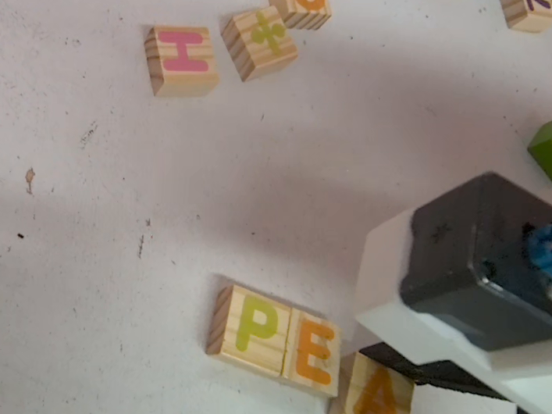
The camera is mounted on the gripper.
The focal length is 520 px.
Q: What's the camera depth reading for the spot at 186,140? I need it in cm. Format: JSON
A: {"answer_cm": 25.4}
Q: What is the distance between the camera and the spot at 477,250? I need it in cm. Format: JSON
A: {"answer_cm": 14.6}
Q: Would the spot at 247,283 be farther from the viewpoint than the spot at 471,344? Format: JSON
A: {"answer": true}
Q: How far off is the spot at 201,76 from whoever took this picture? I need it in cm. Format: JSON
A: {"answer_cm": 25.3}
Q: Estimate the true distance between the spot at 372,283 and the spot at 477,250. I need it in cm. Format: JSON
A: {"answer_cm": 3.5}
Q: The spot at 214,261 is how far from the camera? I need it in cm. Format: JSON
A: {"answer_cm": 24.5}
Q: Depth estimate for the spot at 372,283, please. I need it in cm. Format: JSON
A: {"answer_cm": 17.2}
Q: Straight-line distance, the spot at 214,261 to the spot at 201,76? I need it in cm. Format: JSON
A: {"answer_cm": 8.3}
